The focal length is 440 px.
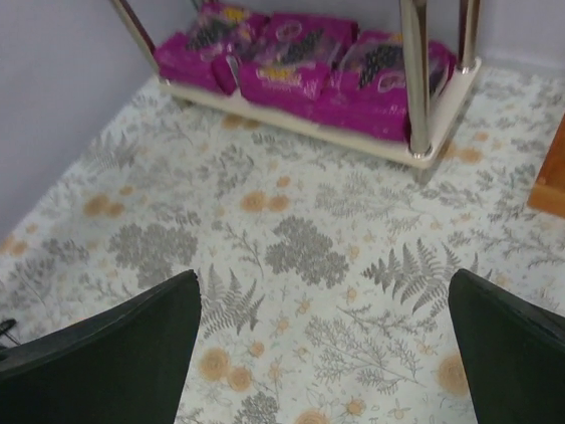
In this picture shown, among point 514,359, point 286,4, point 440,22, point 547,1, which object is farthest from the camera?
point 286,4

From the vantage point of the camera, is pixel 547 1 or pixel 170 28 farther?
pixel 170 28

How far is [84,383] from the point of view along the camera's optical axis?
8.2cm

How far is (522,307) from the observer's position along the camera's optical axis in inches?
3.87

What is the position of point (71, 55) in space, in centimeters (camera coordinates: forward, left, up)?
(80.4, 36.6, 27.2)

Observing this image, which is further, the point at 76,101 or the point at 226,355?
the point at 76,101

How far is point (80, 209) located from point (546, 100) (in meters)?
0.751

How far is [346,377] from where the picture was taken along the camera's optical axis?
1.589 feet

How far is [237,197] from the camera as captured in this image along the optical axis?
2.202 feet

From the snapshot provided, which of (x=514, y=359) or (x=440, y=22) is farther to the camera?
(x=440, y=22)

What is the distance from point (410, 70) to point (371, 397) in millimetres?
350

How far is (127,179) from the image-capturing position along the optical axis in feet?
2.498

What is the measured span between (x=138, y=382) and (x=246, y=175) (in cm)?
59.4

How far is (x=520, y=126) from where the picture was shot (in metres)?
0.590

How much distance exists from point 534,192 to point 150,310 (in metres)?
0.518

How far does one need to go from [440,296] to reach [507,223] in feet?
0.429

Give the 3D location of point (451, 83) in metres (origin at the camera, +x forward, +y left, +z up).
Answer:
(0.578, -0.231, 0.175)

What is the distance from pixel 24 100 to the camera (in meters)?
0.767

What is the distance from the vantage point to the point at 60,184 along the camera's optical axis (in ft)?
2.638

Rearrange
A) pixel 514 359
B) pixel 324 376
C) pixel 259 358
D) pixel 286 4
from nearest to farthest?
pixel 514 359 < pixel 324 376 < pixel 259 358 < pixel 286 4

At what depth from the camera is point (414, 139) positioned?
516mm

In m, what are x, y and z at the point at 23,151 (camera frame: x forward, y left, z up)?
(0.794, 0.443, 0.104)

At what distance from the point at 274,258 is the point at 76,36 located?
54.7cm
